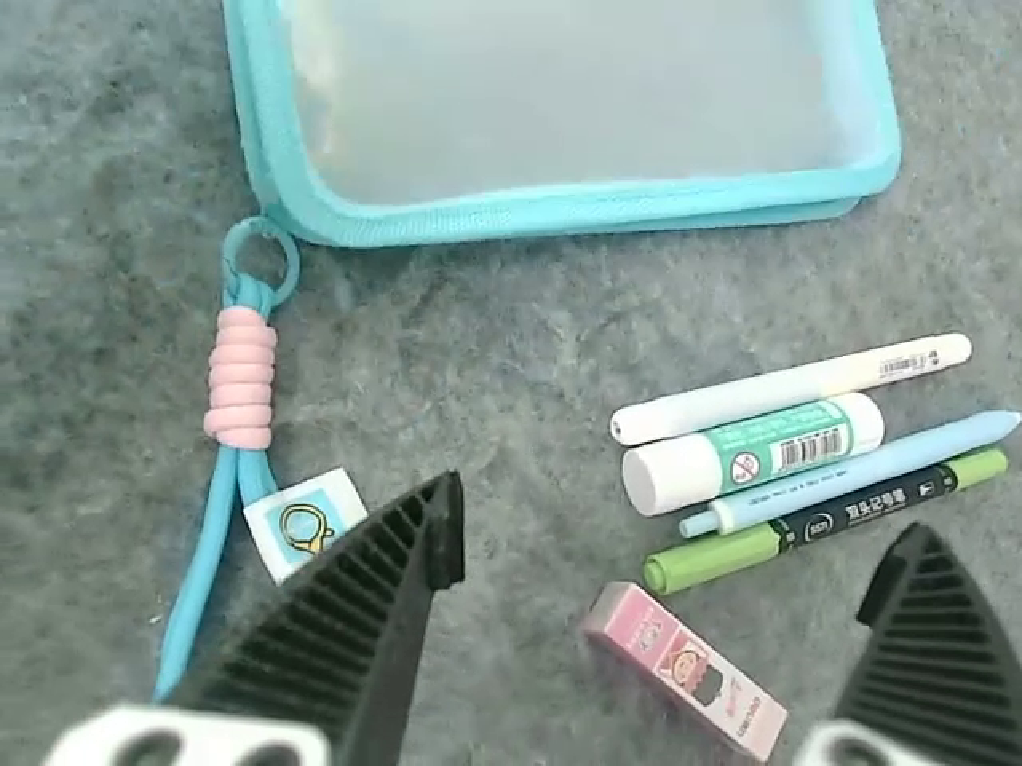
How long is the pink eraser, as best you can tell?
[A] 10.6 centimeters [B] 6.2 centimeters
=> B
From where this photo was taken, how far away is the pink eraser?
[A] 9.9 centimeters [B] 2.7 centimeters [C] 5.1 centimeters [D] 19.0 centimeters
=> D
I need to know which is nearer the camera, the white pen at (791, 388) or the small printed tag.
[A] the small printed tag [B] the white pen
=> A
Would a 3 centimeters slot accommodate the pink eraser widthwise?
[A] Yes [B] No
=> A
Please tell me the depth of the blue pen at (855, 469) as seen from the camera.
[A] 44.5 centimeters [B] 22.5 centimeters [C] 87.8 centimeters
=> B
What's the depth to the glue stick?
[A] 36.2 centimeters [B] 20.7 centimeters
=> B
